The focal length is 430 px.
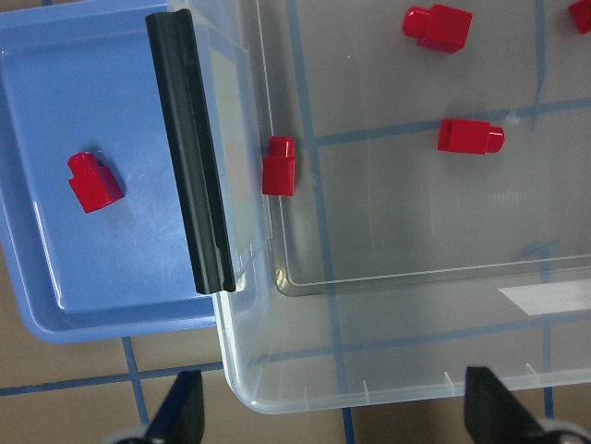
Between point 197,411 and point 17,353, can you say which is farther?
point 17,353

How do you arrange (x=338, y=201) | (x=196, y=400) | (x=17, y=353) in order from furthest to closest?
1. (x=17, y=353)
2. (x=338, y=201)
3. (x=196, y=400)

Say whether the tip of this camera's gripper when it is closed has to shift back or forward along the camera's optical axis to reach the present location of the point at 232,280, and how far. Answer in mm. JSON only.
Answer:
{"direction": "forward", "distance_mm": 118}

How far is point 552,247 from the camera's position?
45.8 centimetres

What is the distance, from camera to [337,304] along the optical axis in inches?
17.98

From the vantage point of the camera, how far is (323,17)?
1.359 feet

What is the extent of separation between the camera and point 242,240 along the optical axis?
321mm

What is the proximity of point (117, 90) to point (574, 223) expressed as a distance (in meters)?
0.493

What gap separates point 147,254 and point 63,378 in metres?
0.184

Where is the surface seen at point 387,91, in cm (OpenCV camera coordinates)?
(8.9, -13.2, 42.8)

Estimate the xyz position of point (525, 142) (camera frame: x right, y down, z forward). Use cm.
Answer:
(23.2, -8.2, 43.6)

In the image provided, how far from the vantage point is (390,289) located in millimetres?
469

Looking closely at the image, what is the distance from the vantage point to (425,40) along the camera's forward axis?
394 millimetres

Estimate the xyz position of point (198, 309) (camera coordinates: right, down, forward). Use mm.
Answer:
(-107, 92, 460)

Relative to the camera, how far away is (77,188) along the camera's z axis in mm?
420

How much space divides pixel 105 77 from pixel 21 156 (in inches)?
4.81

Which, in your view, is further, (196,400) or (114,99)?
(114,99)

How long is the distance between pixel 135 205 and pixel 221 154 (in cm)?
21.7

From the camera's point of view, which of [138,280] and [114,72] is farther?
[138,280]

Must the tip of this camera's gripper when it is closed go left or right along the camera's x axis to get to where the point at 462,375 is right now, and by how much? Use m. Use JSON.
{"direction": "right", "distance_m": 0.110}

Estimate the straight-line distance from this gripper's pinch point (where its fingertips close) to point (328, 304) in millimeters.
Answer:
302

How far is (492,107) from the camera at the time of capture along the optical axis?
430 mm

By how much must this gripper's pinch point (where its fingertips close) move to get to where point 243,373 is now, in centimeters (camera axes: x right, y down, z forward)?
(-5.1, 4.8, 14.3)

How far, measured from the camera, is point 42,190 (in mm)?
450

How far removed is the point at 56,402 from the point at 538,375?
1.658 feet

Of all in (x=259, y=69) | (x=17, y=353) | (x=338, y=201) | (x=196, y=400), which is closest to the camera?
(x=196, y=400)

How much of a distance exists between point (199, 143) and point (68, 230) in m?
0.275
